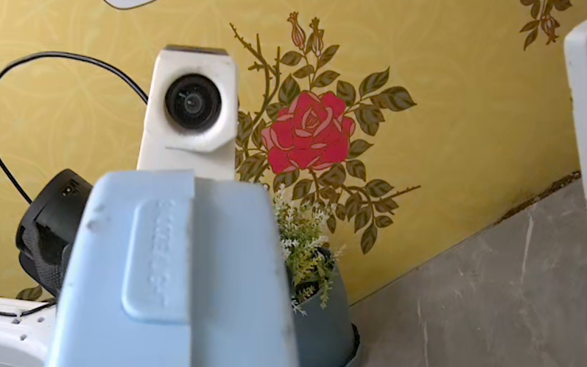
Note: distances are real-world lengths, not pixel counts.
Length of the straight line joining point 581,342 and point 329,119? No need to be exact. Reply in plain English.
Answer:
The segment joining point 581,342 and point 329,119 has a length of 15 inches.
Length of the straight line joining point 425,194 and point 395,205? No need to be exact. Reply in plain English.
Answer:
The segment joining point 425,194 and point 395,205 has a length of 2 inches.
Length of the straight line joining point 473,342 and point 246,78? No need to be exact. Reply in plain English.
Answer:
The segment joining point 473,342 and point 246,78 has a length of 16 inches.
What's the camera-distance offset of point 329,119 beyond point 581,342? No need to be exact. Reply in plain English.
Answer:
The difference in camera distance, point 329,119 minus point 581,342, is 6 inches.
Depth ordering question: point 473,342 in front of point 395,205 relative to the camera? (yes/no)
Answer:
yes
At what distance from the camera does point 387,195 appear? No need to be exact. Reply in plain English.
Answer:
The distance from the camera to point 387,195 is 32 inches.
